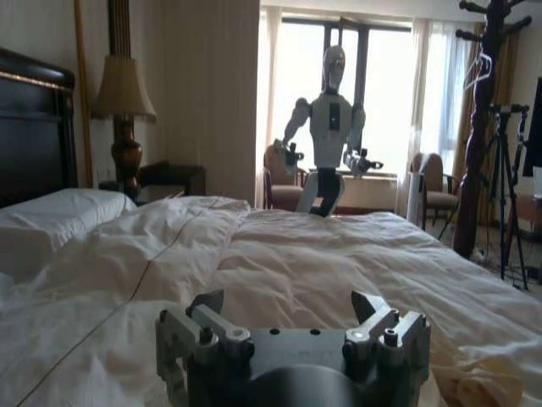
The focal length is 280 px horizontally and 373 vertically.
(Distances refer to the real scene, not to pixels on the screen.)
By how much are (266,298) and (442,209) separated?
3821 mm

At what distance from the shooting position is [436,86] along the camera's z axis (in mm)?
4558

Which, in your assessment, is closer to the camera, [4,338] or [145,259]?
[4,338]

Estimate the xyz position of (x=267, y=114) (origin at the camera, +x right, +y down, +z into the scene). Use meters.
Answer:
(-0.134, -1.091, 4.382)

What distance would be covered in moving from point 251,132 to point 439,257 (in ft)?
8.967

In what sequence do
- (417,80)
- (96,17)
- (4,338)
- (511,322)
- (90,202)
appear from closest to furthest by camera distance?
(4,338), (511,322), (90,202), (96,17), (417,80)

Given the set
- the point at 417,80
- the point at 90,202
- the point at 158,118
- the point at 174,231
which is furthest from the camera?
the point at 417,80

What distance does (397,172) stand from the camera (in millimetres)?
4760

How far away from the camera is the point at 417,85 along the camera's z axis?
14.689ft

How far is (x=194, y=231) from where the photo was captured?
109.0 centimetres

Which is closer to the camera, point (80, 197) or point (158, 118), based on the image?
point (80, 197)

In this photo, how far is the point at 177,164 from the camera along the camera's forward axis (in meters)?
3.430

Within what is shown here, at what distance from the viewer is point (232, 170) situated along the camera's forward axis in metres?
3.526

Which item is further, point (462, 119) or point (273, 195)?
point (462, 119)

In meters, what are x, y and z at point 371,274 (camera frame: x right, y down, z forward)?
(0.342, 0.182, 0.985)

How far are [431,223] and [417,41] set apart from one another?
7.308ft

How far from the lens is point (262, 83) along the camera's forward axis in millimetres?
4186

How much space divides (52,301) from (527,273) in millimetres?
3806

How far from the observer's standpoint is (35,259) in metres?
0.911

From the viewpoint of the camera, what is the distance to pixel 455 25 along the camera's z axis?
4.464 m

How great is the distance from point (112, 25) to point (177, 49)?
118.4cm

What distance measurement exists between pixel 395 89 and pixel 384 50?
52.0 centimetres

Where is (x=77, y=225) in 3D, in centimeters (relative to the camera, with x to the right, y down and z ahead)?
(-79.9, 5.9, 110.0)
